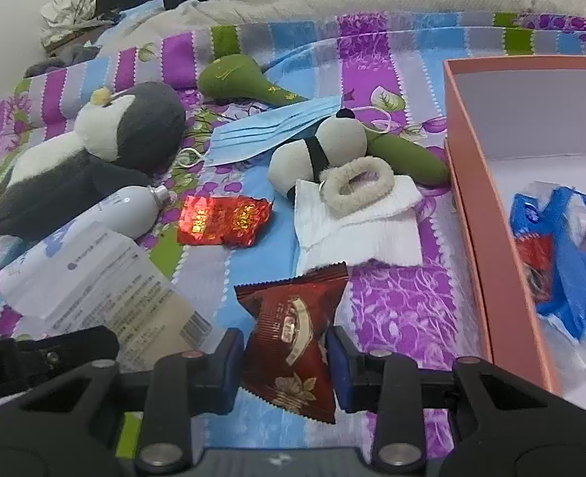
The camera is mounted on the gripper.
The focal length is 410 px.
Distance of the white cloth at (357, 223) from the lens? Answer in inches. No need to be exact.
14 in.
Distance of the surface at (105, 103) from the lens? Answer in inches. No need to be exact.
19 in.
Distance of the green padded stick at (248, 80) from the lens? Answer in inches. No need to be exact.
23 in.
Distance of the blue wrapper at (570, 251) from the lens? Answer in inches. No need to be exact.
10 in.
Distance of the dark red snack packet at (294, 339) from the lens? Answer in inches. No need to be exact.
6 in.
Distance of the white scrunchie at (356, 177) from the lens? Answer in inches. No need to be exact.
15 in.
